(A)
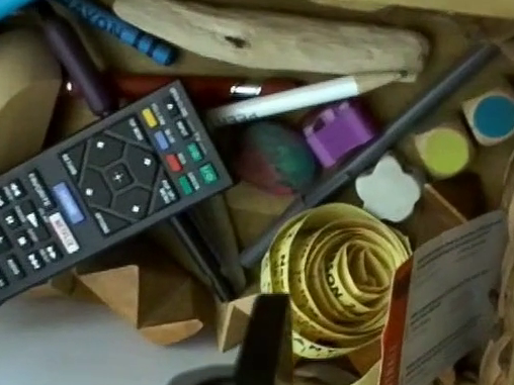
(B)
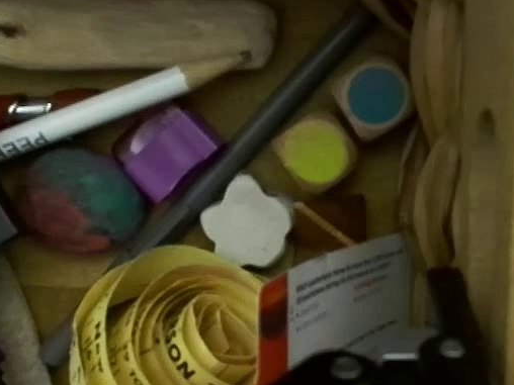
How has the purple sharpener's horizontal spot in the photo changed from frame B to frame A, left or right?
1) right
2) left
1
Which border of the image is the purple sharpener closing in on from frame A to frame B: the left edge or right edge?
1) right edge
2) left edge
2
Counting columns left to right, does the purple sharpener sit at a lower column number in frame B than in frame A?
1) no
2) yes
2
